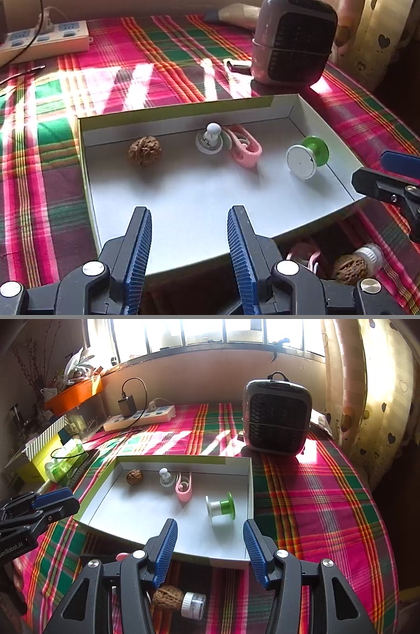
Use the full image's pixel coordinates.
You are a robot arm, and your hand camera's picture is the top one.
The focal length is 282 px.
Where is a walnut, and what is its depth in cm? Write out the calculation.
Location: (144, 150)
Endpoints: (131, 161), (158, 141)
Size in pixels = sqrt((158 - 131)^2 + (161 - 141)^2) = 34 px
Real size: about 2.8 cm
Distance from the camera = focal length * real size / size in pixels = 282 * 2.8 / 34 = 23.2 cm
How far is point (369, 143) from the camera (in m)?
0.327
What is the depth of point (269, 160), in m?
0.274
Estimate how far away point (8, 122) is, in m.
0.263
